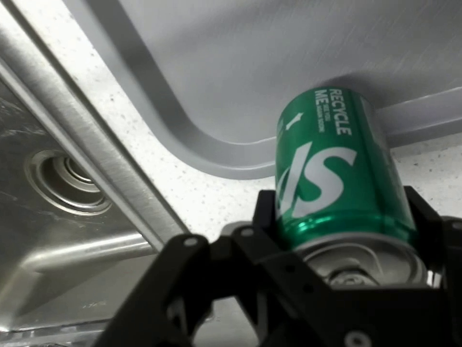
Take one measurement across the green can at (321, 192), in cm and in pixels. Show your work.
Actual size ≈ 5.2 cm
Endpoints: (277, 201), (399, 179)
Size in the image = √((399 − 277)² + (201 − 179)²) = 124 px
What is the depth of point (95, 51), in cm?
21.1
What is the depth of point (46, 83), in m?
0.227
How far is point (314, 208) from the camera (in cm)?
13.0
